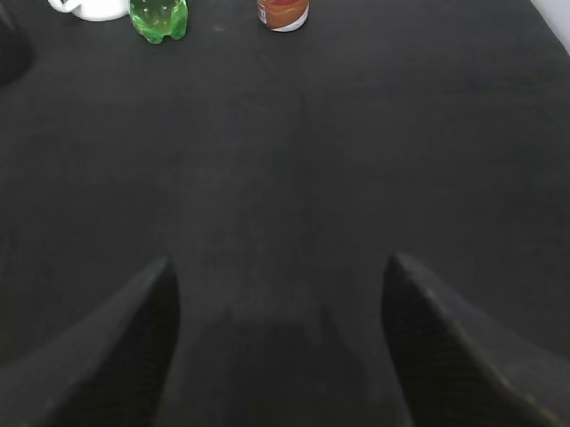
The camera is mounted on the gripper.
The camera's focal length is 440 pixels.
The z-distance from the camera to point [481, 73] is 411 mm.
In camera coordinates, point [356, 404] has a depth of 252 mm.
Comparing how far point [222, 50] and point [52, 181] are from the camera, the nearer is point [52, 181].
